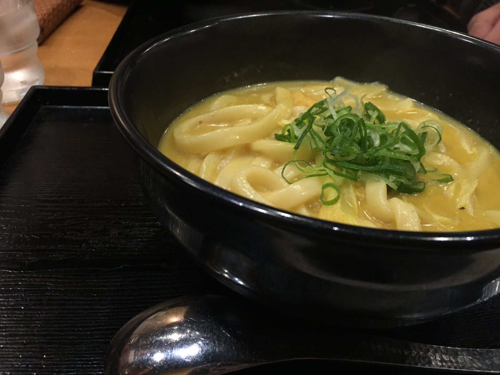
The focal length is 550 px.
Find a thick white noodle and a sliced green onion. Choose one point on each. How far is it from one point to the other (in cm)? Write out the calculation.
Thick white noodle: at (230, 132), depth ~ 22.1 cm
Sliced green onion: at (361, 146), depth ~ 21.1 cm
Offset in the image plane ~ 5.1 cm
Depth offset = 22.1 - 21.1 = 1.0 cm
Straight-line distance = sqrt(offset in the image plane**2 + depth offset**2) = sqrt(5.1**2 + 1.0**2) = 5.2 cm
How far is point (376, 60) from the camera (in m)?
0.27
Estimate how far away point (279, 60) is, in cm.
27.0
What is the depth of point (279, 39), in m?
0.26
